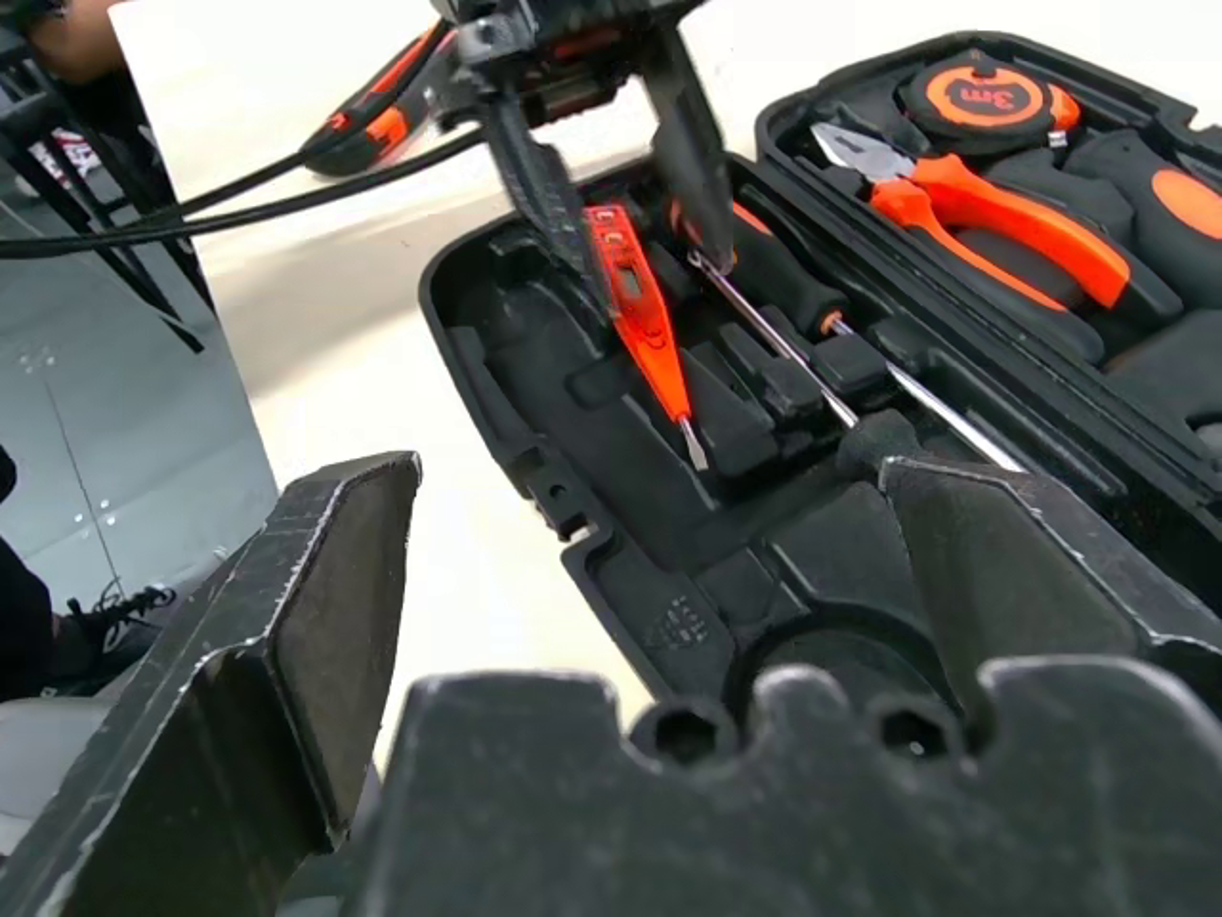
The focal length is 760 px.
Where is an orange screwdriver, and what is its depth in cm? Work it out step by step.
Pixel: (642, 319)
Opposite edges: (625, 345), (672, 331)
Size in the image = sqrt((672 - 625)^2 + (345 - 331)^2) = 49 px
Real size ≈ 1.6 cm
Distance = focal length * real size / size in the image = 760 * 1.6 / 49 = 24.8 cm
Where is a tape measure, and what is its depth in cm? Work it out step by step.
Pixel: (978, 106)
Opposite edges: (916, 79), (1050, 140)
Size in the image = sqrt((1050 - 916)^2 + (140 - 79)^2) = 147 px
Real size ≈ 5.9 cm
Distance = focal length * real size / size in the image = 760 * 5.9 / 147 = 30.5 cm
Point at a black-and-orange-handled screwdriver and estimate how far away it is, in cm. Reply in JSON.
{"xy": [1177, 209], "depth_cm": 25.1}
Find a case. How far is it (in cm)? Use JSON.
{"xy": [745, 568], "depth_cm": 20.5}
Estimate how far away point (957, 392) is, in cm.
22.9
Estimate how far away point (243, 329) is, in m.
0.308
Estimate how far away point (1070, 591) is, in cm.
6.5
